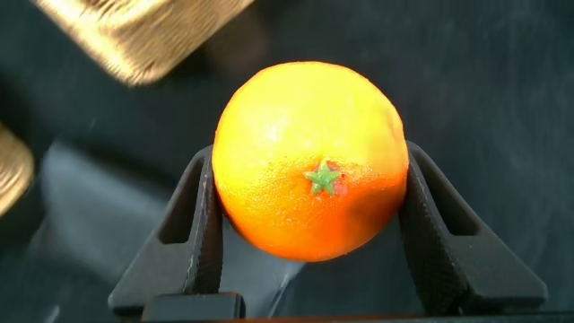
<question>I want to know how far the orange is from the camera.</question>
<answer>About 80 millimeters</answer>
<question>In this image, is the orange narrower than 100 millimeters? (yes/no)</question>
<answer>Yes</answer>
